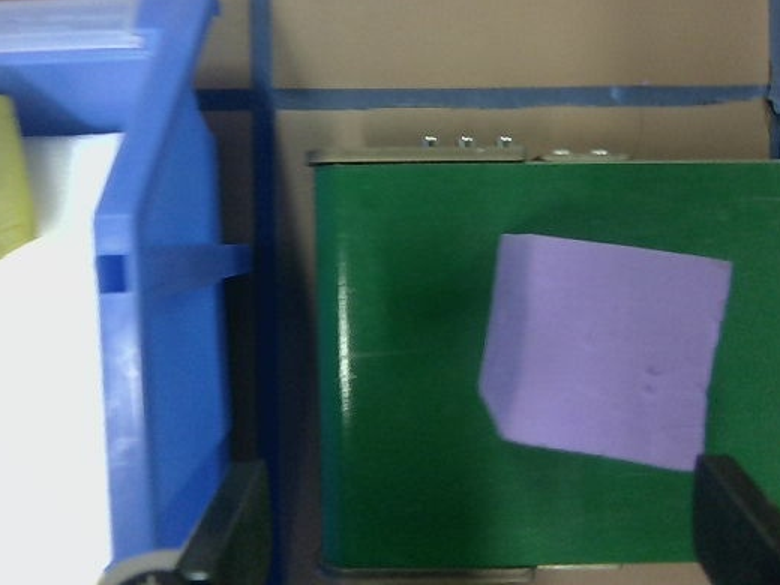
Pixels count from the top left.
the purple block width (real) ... 8.2cm
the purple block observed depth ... 25.0cm
